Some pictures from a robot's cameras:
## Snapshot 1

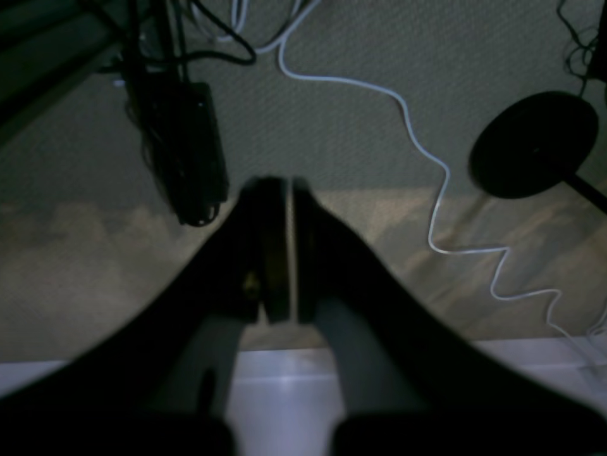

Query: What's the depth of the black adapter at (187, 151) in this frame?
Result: 23.1 inches
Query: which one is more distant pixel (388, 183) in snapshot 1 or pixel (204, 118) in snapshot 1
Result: pixel (388, 183) in snapshot 1
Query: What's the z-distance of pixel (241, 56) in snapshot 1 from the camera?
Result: 21.8 inches
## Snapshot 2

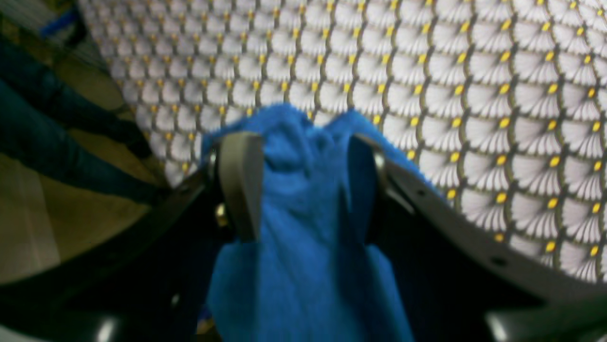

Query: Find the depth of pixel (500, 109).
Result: 7.0 inches
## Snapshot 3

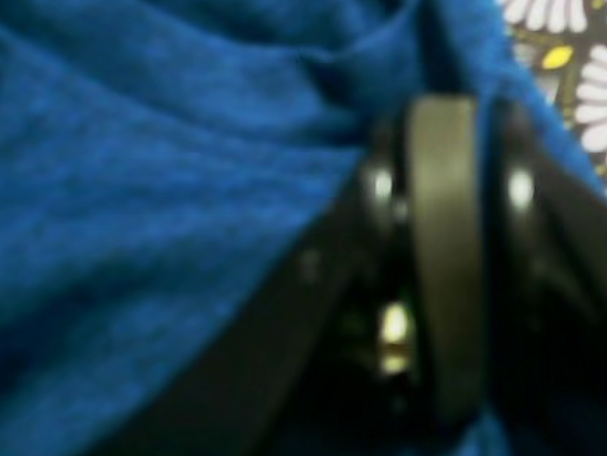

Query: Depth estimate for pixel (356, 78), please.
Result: 5.6 inches
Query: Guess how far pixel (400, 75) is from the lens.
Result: 5.6 inches
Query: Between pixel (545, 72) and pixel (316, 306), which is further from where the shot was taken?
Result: pixel (545, 72)
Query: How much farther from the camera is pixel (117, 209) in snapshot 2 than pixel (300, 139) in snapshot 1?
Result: 21.8 inches
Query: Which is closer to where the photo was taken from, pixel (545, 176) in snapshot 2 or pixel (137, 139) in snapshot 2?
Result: pixel (545, 176) in snapshot 2
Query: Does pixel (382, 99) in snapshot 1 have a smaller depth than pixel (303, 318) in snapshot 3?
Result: no
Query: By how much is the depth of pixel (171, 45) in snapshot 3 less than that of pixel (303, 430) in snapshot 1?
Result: 34.7 inches
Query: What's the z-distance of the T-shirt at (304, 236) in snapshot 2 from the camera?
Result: 6.5 inches
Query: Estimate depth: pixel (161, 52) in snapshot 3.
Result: 6.0 inches
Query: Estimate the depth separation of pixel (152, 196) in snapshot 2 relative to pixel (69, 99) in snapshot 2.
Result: 8.8 inches
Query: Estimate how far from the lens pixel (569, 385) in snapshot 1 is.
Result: 47.0 inches
